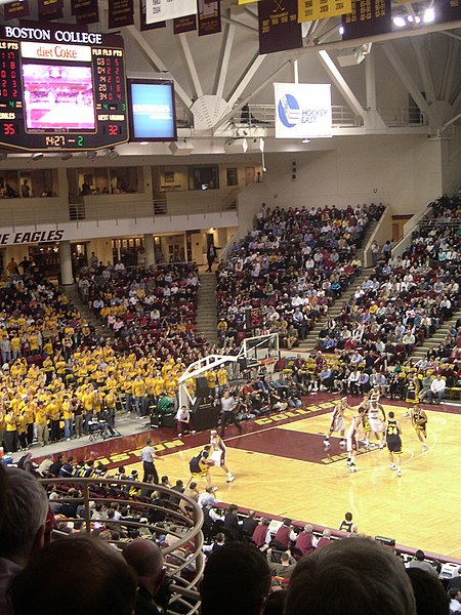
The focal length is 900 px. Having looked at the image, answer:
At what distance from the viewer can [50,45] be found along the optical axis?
2469cm

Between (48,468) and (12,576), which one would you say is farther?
(48,468)

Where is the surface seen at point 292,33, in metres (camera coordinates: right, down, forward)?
(1.54, -6.83, 22.30)

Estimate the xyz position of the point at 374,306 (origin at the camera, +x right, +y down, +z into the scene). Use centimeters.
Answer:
(530, -2, 3294)

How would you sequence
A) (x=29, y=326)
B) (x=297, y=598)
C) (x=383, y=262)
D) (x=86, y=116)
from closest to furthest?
(x=297, y=598)
(x=86, y=116)
(x=29, y=326)
(x=383, y=262)

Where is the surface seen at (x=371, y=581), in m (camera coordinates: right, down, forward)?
(0.33, 0.64, 2.09)

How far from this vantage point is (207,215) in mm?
42312

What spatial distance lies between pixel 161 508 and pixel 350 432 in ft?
54.8

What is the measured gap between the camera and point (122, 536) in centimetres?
1251

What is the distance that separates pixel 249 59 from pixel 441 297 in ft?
40.9

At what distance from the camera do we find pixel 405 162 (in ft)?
135

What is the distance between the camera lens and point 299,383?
29094 millimetres

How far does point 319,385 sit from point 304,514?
1264cm

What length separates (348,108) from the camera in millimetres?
39938

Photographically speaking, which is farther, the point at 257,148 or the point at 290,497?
the point at 257,148

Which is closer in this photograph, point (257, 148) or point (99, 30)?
point (99, 30)

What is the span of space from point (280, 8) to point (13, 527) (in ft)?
69.4

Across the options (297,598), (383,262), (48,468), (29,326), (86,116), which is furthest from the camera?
(383,262)

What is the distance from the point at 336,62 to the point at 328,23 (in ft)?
26.3

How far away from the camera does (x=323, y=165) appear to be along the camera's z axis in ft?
143

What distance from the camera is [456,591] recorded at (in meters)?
10.5

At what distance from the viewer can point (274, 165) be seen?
45.5 metres

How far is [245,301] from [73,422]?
13283mm
